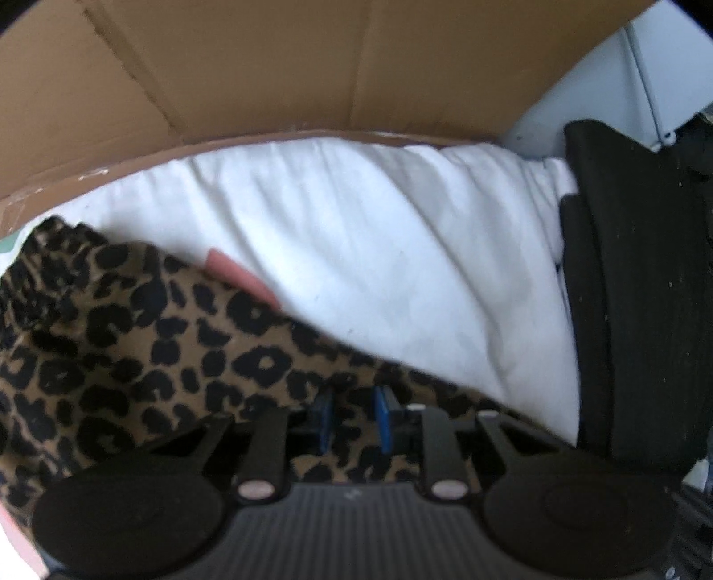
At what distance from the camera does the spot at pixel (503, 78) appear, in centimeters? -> 13.0 cm
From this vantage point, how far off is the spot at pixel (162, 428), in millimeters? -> 122 mm
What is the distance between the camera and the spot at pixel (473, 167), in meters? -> 0.180 m
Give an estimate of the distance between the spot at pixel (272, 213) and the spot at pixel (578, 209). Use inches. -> 7.8 in
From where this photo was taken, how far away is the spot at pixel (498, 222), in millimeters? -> 176 mm
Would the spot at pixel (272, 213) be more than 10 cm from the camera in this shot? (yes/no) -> Yes
